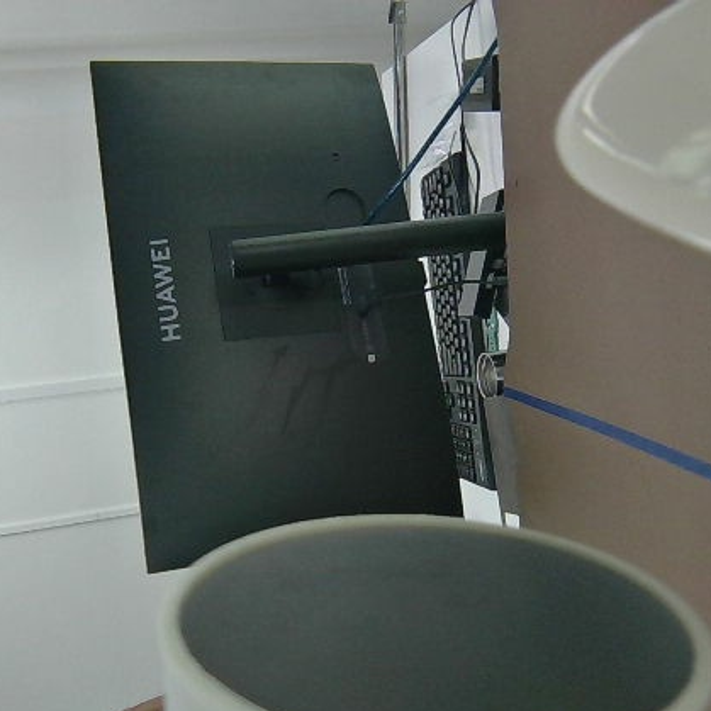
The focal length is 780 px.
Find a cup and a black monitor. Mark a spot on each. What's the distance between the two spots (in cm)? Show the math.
Cup: pixel (369, 662), depth ≈ 16.5 cm
Black monitor: pixel (285, 391), depth ≈ 77.0 cm
Offset across the image ≈ 9.1 cm
Depth offset = 77.0 - 16.5 = 60.5 cm
Distance = √(offset across the image² + depth offset²) = √(9.1² + 60.5²) = 61.2 cm
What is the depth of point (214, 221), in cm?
79.5
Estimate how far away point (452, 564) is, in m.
0.170
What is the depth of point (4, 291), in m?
2.341
